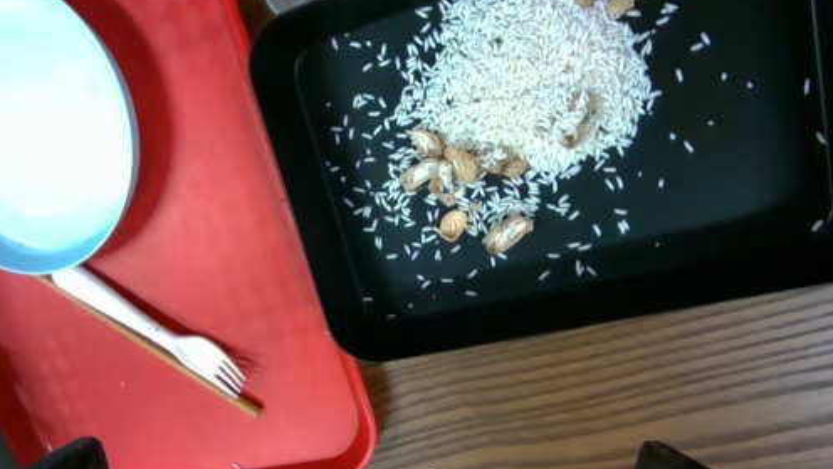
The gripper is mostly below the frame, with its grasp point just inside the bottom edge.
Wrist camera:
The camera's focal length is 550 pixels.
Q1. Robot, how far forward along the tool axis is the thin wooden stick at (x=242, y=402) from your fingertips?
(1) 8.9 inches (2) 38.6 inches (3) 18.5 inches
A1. (1) 8.9 inches

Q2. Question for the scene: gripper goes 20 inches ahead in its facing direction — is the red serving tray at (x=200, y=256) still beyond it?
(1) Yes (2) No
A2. (2) No

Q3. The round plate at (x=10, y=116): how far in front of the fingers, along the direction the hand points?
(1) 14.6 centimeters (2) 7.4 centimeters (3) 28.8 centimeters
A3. (3) 28.8 centimeters

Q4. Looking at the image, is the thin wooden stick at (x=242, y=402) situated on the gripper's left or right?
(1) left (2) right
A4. (1) left

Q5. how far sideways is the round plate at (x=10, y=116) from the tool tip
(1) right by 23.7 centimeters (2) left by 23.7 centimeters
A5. (2) left by 23.7 centimeters

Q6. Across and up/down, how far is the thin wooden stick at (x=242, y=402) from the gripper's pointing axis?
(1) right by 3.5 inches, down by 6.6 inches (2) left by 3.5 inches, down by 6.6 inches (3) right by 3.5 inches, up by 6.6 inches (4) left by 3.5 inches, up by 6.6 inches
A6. (2) left by 3.5 inches, down by 6.6 inches

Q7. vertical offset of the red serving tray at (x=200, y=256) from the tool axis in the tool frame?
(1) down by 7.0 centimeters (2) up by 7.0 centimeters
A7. (1) down by 7.0 centimeters

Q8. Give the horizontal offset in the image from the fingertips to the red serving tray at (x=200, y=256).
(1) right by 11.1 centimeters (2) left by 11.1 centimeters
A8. (2) left by 11.1 centimeters

